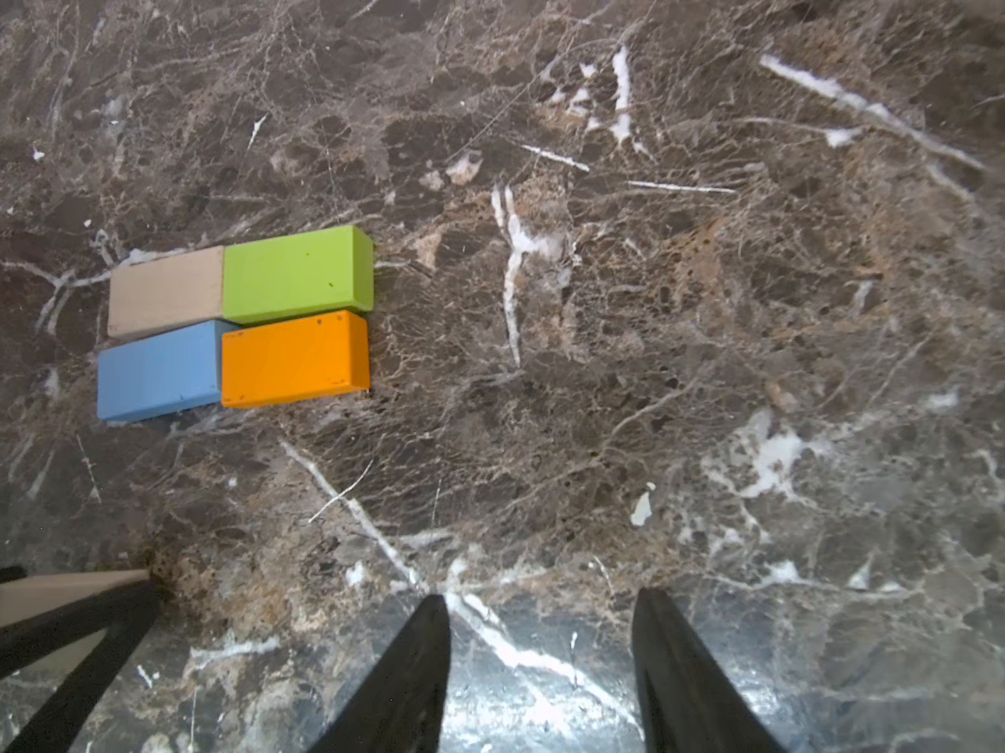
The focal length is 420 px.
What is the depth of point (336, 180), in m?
0.192
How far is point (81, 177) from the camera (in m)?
0.220
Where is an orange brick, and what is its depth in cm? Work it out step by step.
Position in the image: (301, 359)
Edges: (222, 371), (367, 348)
Apparent size = sqrt((367 - 222)^2 + (371 - 348)^2) = 147 px
True size: about 6.1 cm
Distance = focal length * true size / apparent size = 420 * 6.1 / 147 = 17.4 cm
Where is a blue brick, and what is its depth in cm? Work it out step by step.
Position in the image: (158, 374)
Edges: (159, 335), (177, 411)
Apparent size = sqrt((177 - 159)^2 + (411 - 335)^2) = 78 px
True size: about 3.1 cm
Distance = focal length * true size / apparent size = 420 * 3.1 / 78 = 16.7 cm
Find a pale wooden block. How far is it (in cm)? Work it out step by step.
Position in the image: (166, 293)
Edges: (159, 259), (174, 328)
Apparent size = sqrt((174 - 159)^2 + (328 - 259)^2) = 71 px
True size: about 3.1 cm
Distance = focal length * true size / apparent size = 420 * 3.1 / 71 = 18.3 cm
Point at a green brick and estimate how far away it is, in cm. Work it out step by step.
Position in the image: (309, 273)
Edges: (223, 283), (372, 267)
Apparent size = sqrt((372 - 223)^2 + (283 - 267)^2) = 150 px
True size: about 6.4 cm
Distance = focal length * true size / apparent size = 420 * 6.4 / 150 = 17.9 cm
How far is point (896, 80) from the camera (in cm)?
15.4
